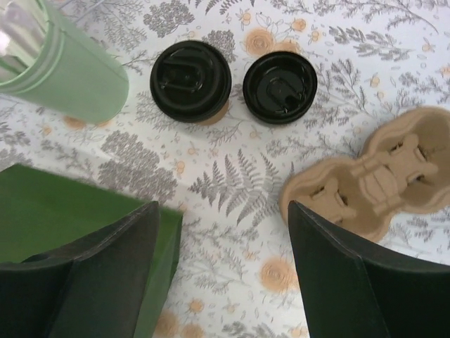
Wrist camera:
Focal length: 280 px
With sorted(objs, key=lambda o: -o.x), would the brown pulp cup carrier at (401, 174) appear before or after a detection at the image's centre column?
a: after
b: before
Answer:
b
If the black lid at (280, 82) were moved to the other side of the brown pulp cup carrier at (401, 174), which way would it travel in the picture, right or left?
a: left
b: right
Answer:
b
